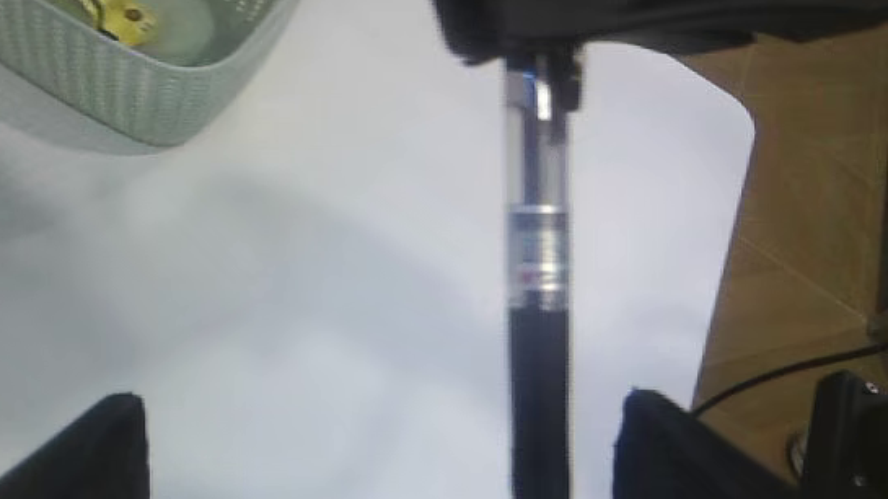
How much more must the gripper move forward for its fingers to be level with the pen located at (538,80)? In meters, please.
0.033 m

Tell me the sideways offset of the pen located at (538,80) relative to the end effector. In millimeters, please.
right 26 mm

